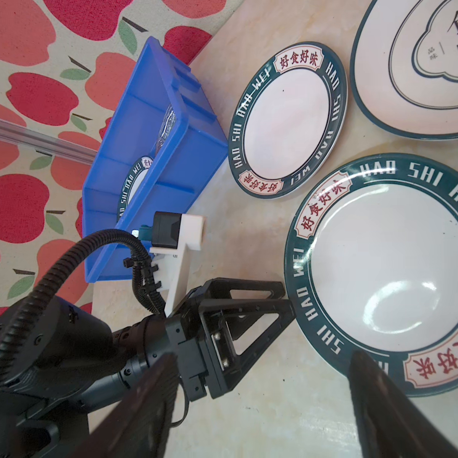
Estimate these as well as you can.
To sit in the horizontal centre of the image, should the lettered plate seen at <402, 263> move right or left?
left
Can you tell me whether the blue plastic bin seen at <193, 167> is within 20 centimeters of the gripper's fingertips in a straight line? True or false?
false
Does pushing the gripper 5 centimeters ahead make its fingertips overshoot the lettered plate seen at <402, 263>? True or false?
false
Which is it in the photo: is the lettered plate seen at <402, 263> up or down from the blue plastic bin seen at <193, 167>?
down
